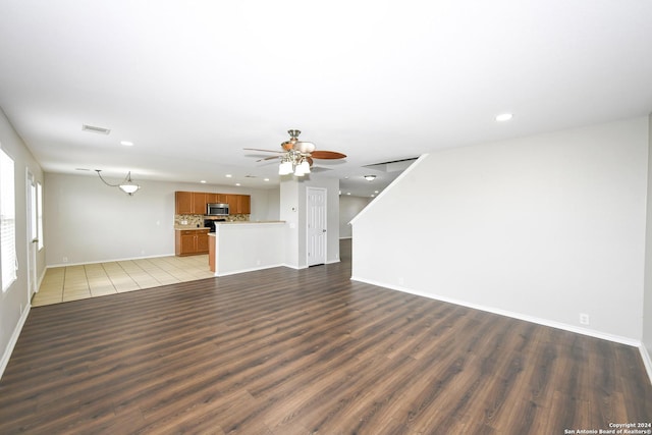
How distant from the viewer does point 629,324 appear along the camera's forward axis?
291 cm

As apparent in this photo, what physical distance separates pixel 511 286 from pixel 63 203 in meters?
10.1

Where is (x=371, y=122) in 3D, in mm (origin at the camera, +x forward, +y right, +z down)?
(2998, 500, -1046)

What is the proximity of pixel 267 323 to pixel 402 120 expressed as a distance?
115 inches

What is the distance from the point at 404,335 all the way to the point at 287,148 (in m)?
2.52

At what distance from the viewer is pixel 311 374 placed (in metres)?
2.36

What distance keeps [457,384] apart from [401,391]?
1.62 ft

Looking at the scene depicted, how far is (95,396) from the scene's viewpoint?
2.06 meters

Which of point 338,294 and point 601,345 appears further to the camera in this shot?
point 338,294

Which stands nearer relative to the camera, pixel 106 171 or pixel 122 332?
pixel 122 332

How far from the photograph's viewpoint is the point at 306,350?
2756 mm

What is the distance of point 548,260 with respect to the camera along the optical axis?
3.38m

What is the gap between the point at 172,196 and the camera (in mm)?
8930

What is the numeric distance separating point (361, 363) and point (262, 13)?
2.73 m

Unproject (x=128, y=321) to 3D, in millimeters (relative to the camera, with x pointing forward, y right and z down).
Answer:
(3514, -2550, 1344)

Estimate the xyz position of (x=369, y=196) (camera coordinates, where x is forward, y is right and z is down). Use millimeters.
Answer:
(13703, 2184, -1079)

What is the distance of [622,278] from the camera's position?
2936 millimetres

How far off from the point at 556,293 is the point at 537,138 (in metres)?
1.95

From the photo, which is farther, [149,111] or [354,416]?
[149,111]

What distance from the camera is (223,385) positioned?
7.23 ft

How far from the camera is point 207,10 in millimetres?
1337

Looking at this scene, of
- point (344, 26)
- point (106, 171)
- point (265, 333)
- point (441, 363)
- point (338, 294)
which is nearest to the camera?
point (344, 26)

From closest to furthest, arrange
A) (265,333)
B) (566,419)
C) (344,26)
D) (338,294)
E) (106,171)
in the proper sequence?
(344,26), (566,419), (265,333), (338,294), (106,171)
